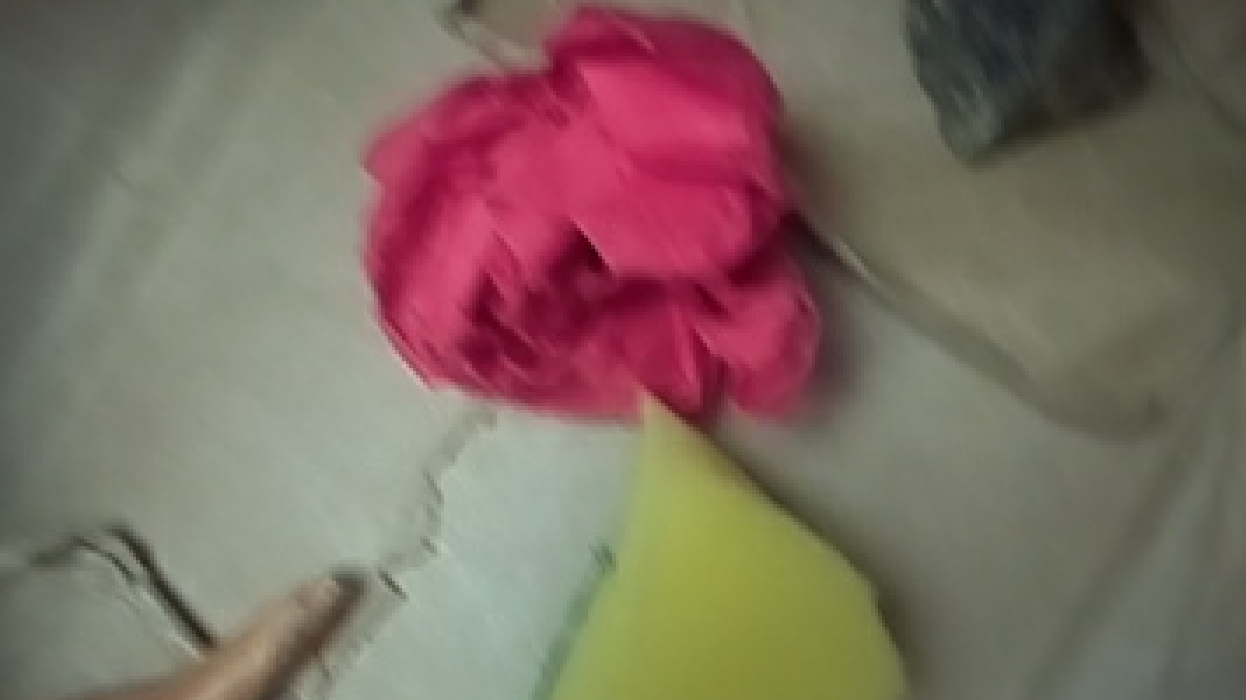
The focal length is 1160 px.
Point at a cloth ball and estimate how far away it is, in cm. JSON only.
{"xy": [600, 211], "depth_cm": 12.6}
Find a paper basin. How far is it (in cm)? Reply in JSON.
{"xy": [29, 204], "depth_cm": 18.5}
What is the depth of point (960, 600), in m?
0.171
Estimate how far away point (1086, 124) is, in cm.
17.3
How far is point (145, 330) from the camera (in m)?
0.187
